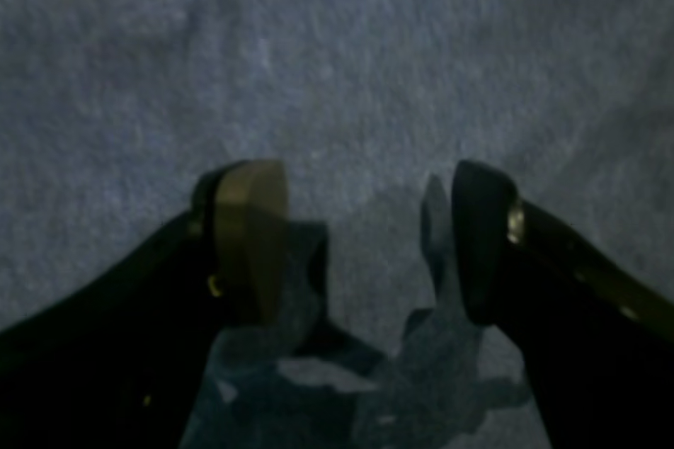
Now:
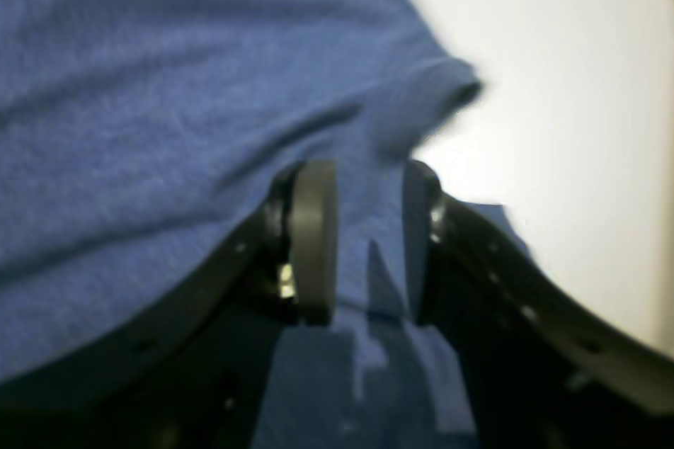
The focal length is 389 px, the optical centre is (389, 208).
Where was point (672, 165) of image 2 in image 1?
out of view
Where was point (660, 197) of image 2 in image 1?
out of view
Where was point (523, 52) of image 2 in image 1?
out of view
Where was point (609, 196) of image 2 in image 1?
out of view
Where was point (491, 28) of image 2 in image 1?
out of view
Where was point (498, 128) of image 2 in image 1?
out of view
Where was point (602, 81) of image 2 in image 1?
out of view
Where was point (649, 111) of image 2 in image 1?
out of view
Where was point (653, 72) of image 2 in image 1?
out of view
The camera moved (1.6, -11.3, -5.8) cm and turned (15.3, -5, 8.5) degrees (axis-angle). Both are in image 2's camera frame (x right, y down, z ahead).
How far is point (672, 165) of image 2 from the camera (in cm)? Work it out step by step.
Match in image 1: out of view, so can't triangulate
Estimated depth ~ 27.3 cm
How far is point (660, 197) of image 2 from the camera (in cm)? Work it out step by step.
Match in image 1: out of view, so can't triangulate
Estimated depth ~ 26.5 cm
